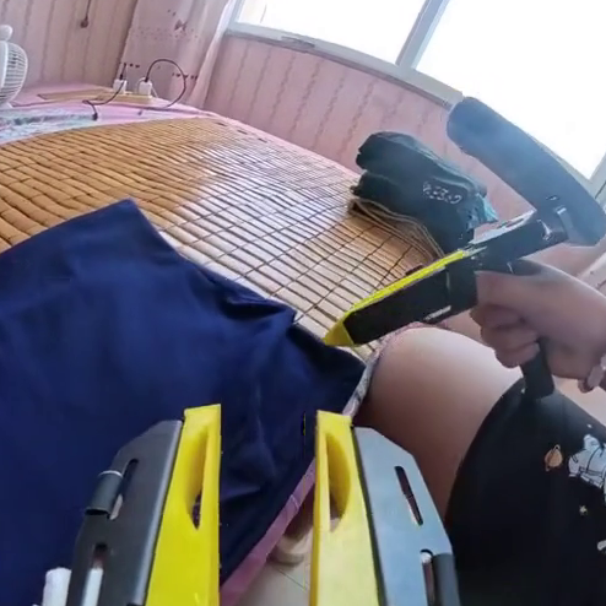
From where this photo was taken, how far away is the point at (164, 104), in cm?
121.8 centimeters.
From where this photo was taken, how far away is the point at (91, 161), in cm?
59.7 centimeters.
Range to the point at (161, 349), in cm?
27.2 centimeters.
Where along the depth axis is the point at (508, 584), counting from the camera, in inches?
6.5 inches.
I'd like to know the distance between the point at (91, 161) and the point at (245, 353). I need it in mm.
580 millimeters.
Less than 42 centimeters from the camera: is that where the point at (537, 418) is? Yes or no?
Yes.
